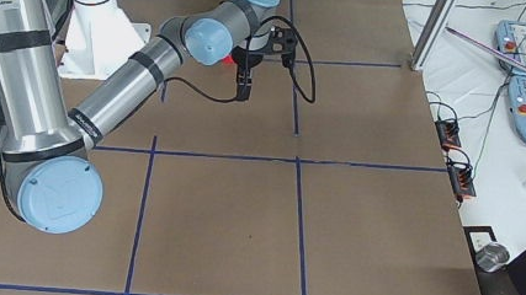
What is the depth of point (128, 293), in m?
1.029
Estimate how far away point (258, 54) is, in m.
0.929
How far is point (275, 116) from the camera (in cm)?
133.5
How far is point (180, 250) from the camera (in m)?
1.086
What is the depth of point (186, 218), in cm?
113.9
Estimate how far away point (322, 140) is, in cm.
128.0
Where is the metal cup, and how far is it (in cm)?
(492, 256), 109.3 cm
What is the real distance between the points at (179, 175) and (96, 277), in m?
0.338
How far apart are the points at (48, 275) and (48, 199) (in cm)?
49.8
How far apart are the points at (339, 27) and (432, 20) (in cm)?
33.7
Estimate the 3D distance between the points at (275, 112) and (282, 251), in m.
0.449
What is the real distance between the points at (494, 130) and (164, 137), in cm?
104.6
